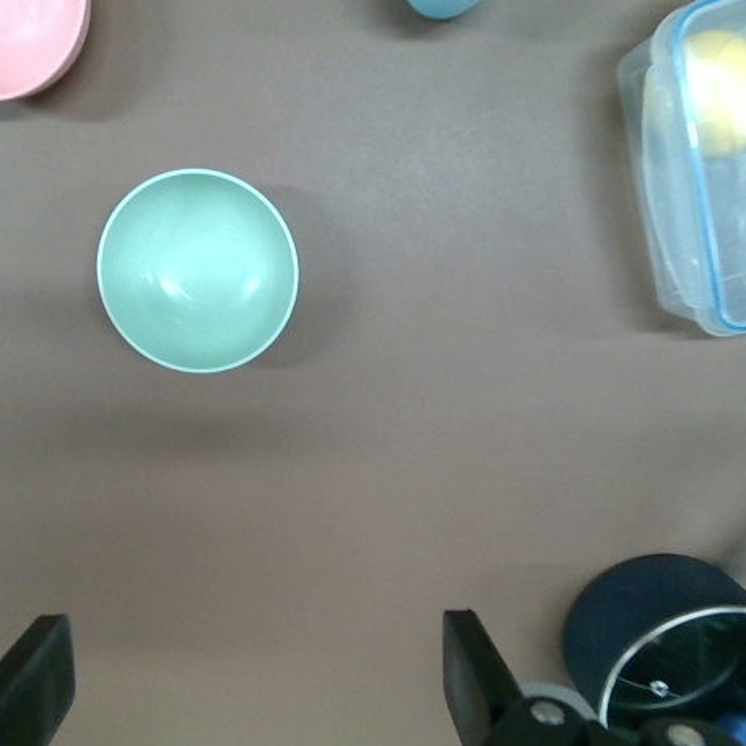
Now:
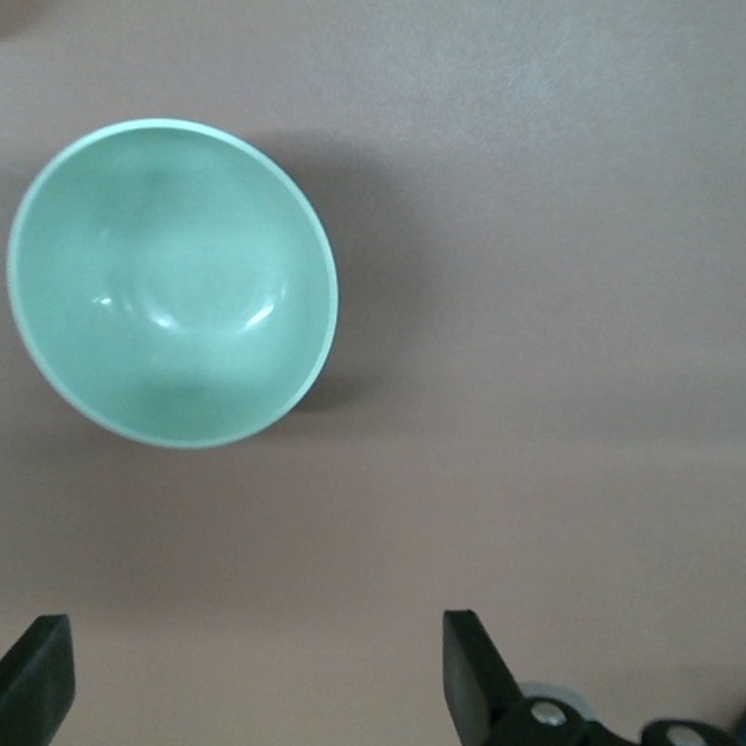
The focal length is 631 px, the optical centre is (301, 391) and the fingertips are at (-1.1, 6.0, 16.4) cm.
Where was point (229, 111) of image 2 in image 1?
[236, 169]
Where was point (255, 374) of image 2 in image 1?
[241, 332]
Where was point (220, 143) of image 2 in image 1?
[232, 185]
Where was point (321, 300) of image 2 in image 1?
[286, 281]
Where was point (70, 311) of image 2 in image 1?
[129, 283]
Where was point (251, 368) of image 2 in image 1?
[238, 328]
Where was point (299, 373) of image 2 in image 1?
[270, 327]
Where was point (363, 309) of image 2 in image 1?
[311, 296]
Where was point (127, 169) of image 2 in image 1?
[173, 200]
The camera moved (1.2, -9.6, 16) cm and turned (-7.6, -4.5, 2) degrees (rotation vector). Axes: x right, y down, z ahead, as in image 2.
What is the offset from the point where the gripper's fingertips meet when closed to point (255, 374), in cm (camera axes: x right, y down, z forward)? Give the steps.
In image 1: (241, 332)
Lens distortion: small
Corrected for the turn = (241, 332) rotated by (7.6, 4.5, -2) degrees = (287, 248)
Disparity in y = 248 - 374 = -126 px
Pixels from centre = 248 - 391 = -143 px
Depth = (focal length · move down - pixels from centre · move ahead) / disparity = (631 · (-9.6) - (-143) · 16) / (-126) = (-6057.6 - (-2288)) / (-126) = -3769.6 / (-126) = 29.9 cm
Right of the camera = (x - centre x) · depth / focal length = (255 - 301) · 29.9 / 631 = -2.2 cm
Down from the camera = (y - centre y) · depth / focal length = (374 - 391) · 29.9 / 631 = -0.8 cm
From the fingertips = (right, down, depth) - fingertips = (-2.2, -0.8, 29.9) - (-1.1, 6.0, 16.4) = (-1.1, -6.8, 13.5) cm
Would closing now pinch that exact spot? no
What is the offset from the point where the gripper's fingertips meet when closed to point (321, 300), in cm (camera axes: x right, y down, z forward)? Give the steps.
In image 1: (286, 281)
Lens distortion: small
Corrected for the turn = (286, 281) rotated by (7.6, 4.5, -2) degrees = (331, 192)
Disparity in y = 192 - 300 = -108 px
Pixels from centre = 192 - 391 = -199 px
Depth = (focal length · move down - pixels from centre · move ahead) / disparity = (631 · (-9.6) - (-199) · 16) / (-108) = (-6057.6 - (-3184)) / (-108) = -2873.6 / (-108) = 26.6 cm
Right of the camera = (x - centre x) · depth / focal length = (321 - 301) · 26.6 / 631 = 0.8 cm
Down from the camera = (y - centre y) · depth / focal length = (300 - 391) · 26.6 / 631 = -3.8 cm
From the fingertips = (right, down, depth) - fingertips = (0.8, -3.8, 26.6) - (-1.1, 6.0, 16.4) = (1.9, -9.8, 10.2) cm
Would closing now pinch that exact spot? no
